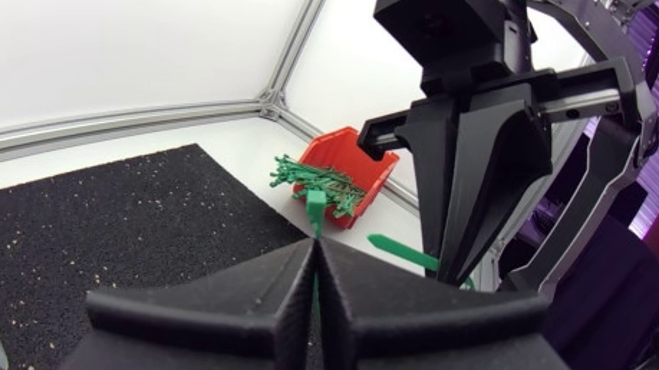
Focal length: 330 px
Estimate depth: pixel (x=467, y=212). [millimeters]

The camera is 116 millimeters from pixel (x=467, y=212).

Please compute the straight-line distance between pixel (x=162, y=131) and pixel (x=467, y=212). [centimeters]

63.9 centimeters or so.

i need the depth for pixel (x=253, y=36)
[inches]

28.6 inches or so.

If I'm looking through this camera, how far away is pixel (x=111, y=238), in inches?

It's roughly 13.1 inches from the lens.

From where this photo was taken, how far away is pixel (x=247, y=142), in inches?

Pixel (x=247, y=142) sits about 29.1 inches away.

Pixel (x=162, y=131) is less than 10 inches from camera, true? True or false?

false

